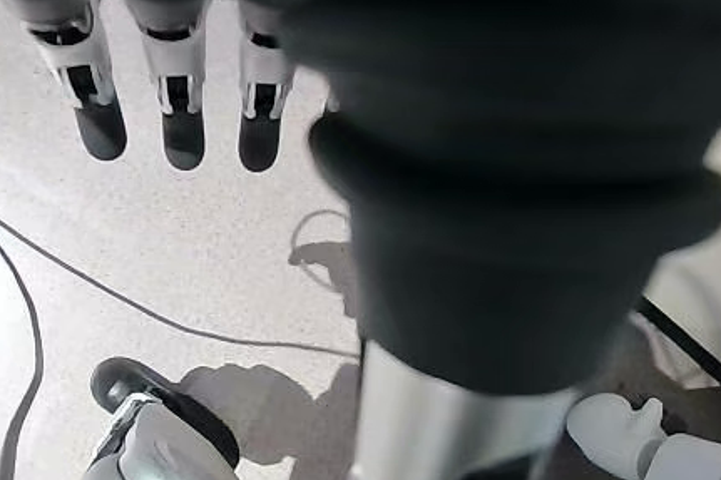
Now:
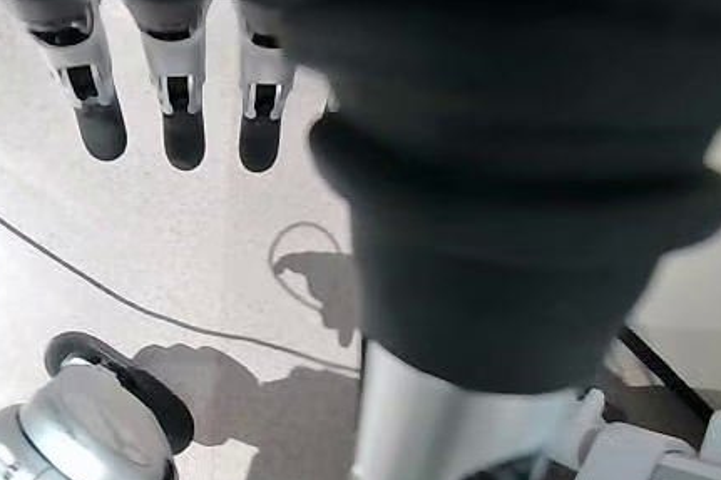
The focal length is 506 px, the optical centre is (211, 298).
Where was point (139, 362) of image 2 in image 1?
[184, 385]
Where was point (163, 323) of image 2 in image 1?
[200, 340]
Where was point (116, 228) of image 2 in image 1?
[154, 254]
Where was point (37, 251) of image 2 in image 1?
[78, 282]
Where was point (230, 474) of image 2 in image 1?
out of view
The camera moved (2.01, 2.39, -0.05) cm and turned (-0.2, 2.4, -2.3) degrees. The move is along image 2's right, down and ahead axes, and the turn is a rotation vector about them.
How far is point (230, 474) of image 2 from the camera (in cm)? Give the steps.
Same point in image 1: out of view, so can't triangulate
Estimated depth ≈ 58.9 cm
